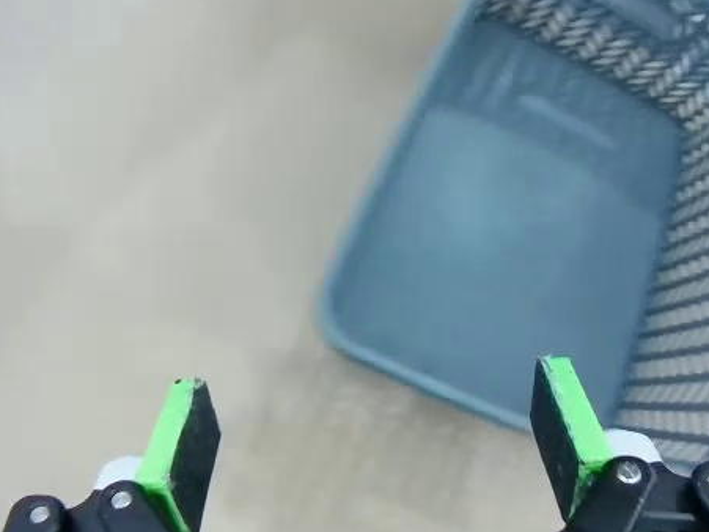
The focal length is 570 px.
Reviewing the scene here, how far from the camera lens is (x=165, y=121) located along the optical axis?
0.376 meters

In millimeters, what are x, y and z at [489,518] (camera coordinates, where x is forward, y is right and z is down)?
(343, 85, 165)

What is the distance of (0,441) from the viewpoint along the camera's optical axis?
0.321m

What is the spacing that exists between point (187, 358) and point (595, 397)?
269mm

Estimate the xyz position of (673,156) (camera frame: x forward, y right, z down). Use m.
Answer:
(0.408, 0.256, -0.086)

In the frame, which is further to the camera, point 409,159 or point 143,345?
point 409,159

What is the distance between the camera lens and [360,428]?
1.142ft

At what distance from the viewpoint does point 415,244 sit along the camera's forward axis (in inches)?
14.67

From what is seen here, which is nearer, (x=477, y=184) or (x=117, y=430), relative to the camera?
(x=117, y=430)

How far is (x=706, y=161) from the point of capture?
362 mm

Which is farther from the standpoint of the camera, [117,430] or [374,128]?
[374,128]

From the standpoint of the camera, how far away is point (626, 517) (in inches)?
3.20

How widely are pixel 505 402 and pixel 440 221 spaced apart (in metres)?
0.126

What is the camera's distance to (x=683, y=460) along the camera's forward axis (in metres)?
0.254

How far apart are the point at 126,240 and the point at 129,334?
0.061m

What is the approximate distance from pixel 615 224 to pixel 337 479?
263 millimetres

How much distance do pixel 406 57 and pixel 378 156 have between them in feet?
0.277

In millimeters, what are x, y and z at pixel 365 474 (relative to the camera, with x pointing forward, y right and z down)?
(342, 5, 130)

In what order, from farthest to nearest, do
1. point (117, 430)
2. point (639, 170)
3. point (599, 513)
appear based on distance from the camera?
point (639, 170) → point (117, 430) → point (599, 513)

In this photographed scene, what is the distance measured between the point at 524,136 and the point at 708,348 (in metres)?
0.199

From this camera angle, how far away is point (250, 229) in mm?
368

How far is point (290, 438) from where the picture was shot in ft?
1.125

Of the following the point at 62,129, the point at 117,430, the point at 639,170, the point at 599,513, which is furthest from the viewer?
the point at 639,170
